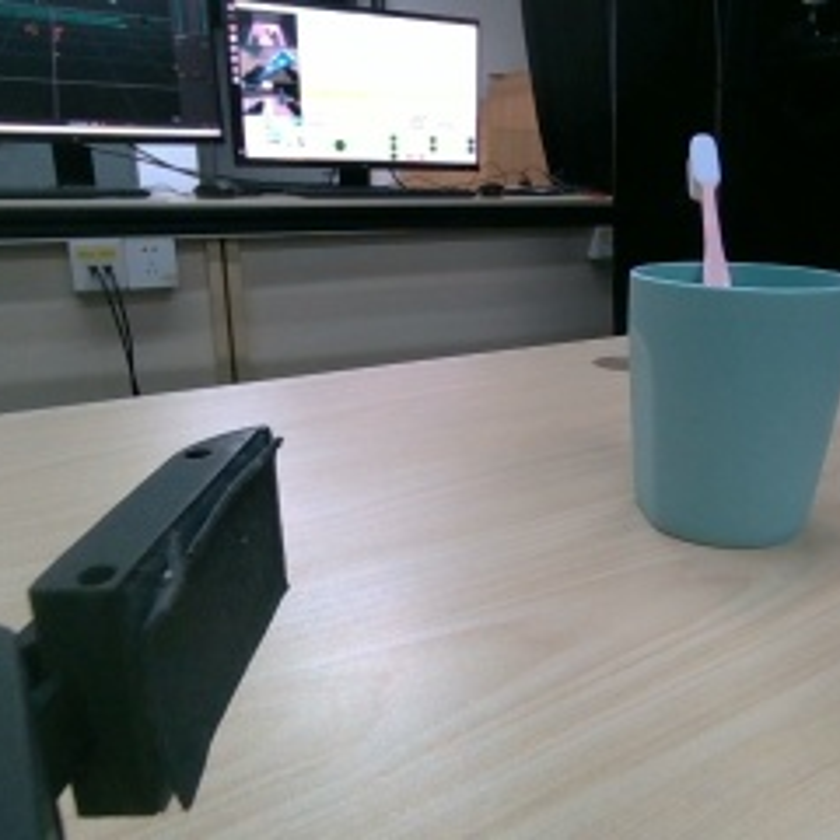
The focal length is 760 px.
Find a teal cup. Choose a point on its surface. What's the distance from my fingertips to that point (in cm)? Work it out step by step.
Where the fingertips would meet: pixel (558, 471), depth ≈ 11.4 cm
Teal cup: pixel (743, 404), depth ≈ 27.0 cm
Forward = object depth − fingertip depth = 27.0 − 11.4 = 15.6 cm
Right of the fingertips ≈ 7.9 cm
Down from the fingertips ≈ -1.3 cm
Total distance = √(forward² + right² + down²) = √(15.6² + 7.9² + (-1.3)²) = 17.5 cm
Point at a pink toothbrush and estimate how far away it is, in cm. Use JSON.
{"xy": [708, 211], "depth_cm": 34.4}
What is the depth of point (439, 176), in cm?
207.0
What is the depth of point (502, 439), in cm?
41.7
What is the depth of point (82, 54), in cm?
151.1
